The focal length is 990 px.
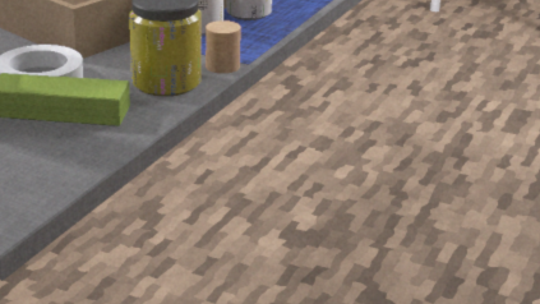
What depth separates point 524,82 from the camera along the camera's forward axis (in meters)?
2.799

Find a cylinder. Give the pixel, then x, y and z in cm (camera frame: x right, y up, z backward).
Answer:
[222, 46], at (-6.1, 13.7, -127.9)

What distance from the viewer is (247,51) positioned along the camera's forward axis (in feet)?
4.473

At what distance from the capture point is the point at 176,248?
2.007m

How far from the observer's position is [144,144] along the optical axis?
1.113 m

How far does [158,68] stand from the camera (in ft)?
3.950

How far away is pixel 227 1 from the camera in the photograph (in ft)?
4.839

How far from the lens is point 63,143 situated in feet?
3.635

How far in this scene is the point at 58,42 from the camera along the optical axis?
1.332m

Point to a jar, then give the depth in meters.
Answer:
[165,42], 1.188 meters
